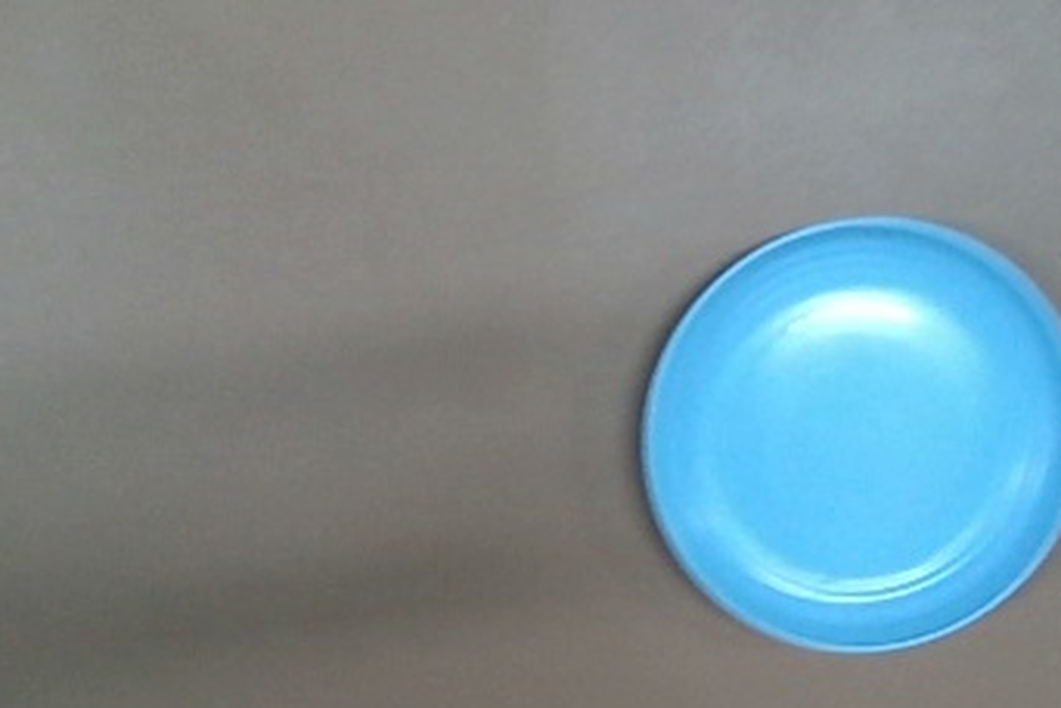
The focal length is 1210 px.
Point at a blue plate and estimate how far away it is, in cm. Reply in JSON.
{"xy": [864, 439], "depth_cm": 55.9}
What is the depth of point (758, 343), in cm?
54.9
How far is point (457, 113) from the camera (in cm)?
53.3
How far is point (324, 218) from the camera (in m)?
0.542
